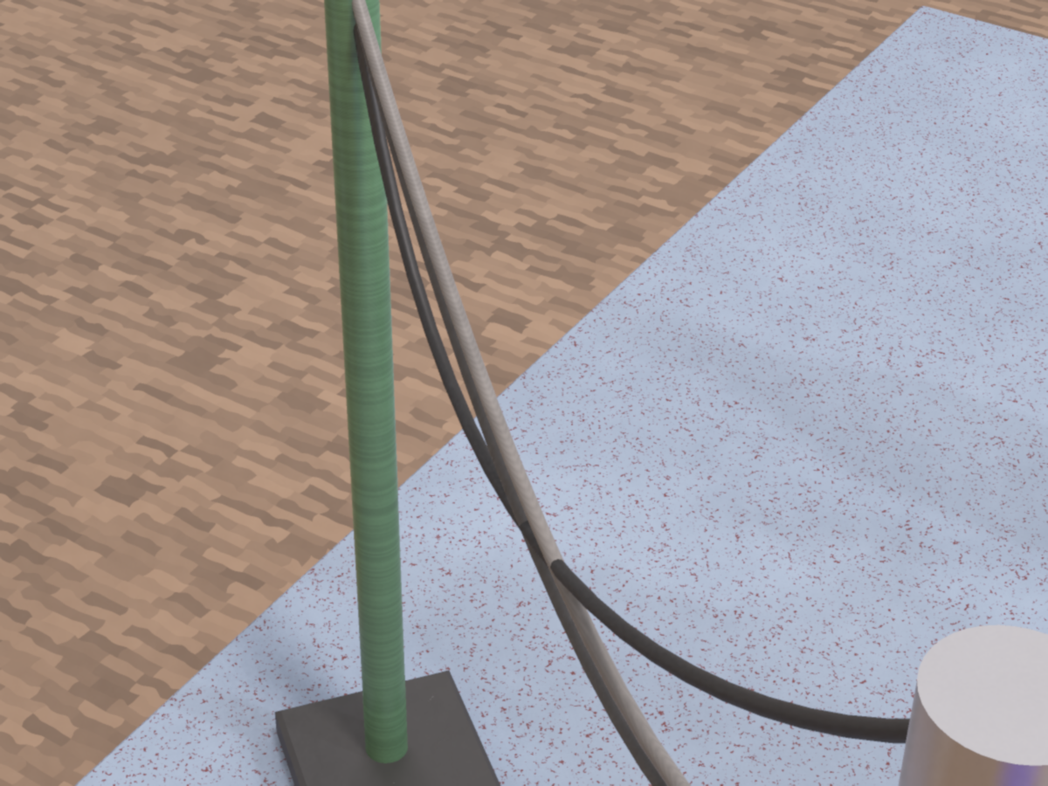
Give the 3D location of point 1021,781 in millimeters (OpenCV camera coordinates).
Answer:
(63, 49, 253)

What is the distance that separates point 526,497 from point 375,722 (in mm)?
259

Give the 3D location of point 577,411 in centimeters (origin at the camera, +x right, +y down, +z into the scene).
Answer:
(2.4, 0.9, 91.0)

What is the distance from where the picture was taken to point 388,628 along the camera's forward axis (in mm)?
680

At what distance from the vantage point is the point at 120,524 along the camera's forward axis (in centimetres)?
226.4

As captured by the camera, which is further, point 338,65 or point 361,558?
point 361,558

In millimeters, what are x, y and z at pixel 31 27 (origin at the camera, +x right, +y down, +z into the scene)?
(-792, -588, 3236)

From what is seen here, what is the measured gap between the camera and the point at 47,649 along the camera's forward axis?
6.901ft

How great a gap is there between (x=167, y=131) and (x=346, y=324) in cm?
243.9

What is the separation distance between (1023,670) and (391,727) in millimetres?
466

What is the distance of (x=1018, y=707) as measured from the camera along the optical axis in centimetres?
25.9

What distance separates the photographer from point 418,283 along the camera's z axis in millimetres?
539

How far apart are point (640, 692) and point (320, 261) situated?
6.479 ft

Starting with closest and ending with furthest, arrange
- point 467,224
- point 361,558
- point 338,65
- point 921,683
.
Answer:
point 921,683, point 338,65, point 361,558, point 467,224

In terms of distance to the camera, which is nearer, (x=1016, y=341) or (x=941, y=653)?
(x=941, y=653)

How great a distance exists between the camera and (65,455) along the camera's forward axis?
92.97 inches

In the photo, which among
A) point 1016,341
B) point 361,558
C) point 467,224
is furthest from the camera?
point 467,224

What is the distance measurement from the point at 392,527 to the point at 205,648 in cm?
149.6

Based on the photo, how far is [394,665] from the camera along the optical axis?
0.69 m

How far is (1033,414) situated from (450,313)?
479 millimetres

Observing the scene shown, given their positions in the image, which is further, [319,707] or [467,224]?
[467,224]

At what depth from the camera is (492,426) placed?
485 mm

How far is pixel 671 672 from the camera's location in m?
0.39
